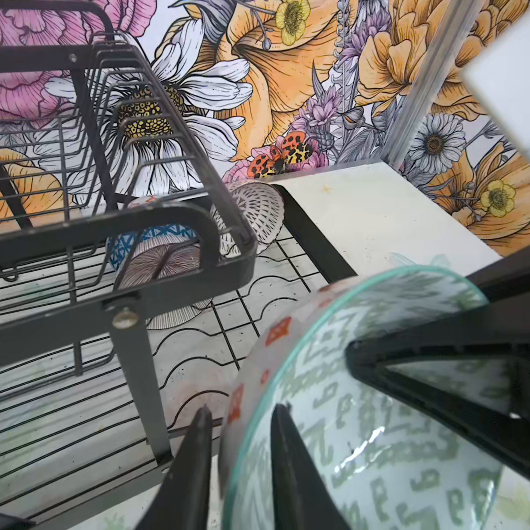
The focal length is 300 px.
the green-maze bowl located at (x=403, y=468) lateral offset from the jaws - 0.07 m to the right
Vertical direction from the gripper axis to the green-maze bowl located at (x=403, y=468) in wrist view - down
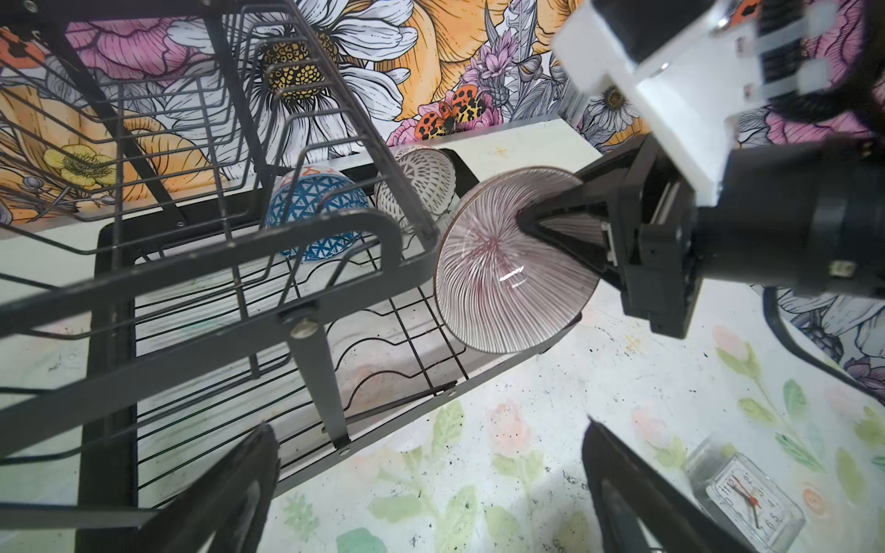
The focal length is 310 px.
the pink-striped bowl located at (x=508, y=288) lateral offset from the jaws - 0.06 m to the right
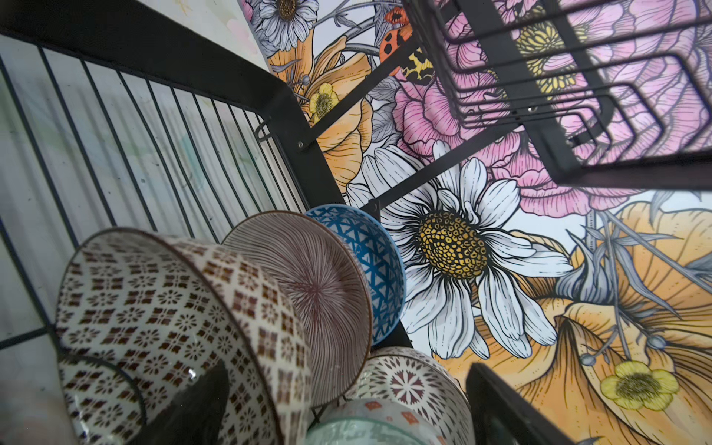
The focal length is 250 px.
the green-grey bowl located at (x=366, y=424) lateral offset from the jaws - 0.01 m to the right
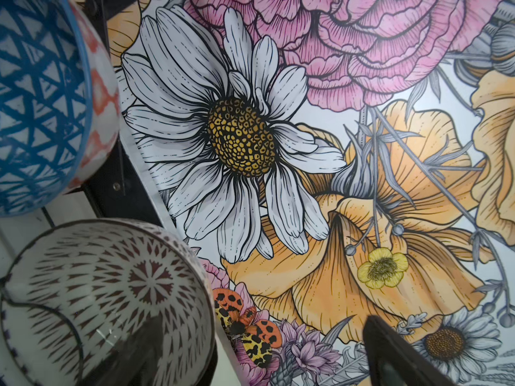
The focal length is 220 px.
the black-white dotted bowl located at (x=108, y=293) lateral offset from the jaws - 0.11 m to the left
